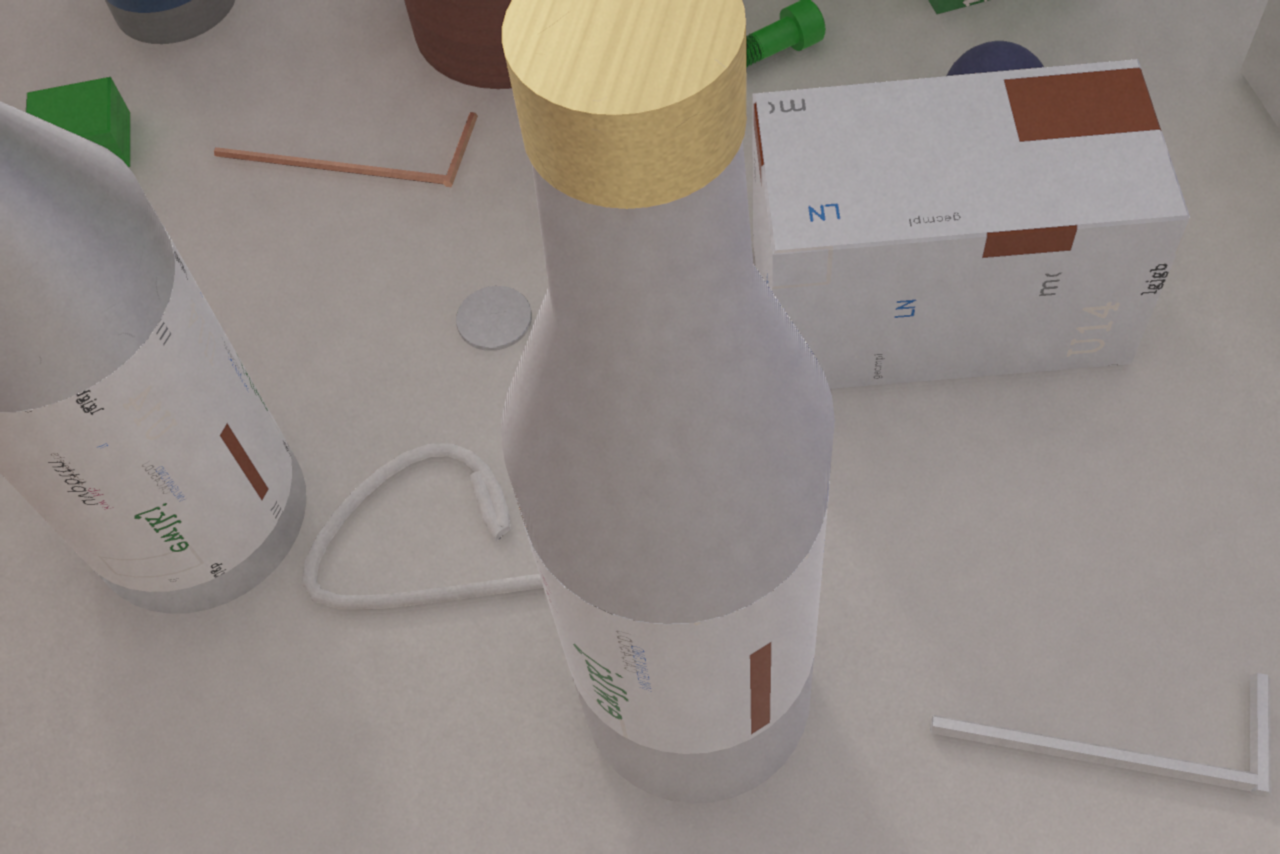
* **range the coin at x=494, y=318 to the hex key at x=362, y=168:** 80 millimetres
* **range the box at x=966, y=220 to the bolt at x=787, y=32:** 148 millimetres
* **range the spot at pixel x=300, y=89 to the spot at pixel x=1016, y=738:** 325 millimetres
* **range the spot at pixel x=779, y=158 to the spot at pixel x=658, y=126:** 212 millimetres
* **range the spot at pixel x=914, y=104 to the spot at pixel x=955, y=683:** 155 millimetres
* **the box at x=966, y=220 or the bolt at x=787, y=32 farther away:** the bolt
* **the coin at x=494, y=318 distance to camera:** 434 millimetres
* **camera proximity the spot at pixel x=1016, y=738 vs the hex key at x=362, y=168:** the spot at pixel x=1016, y=738
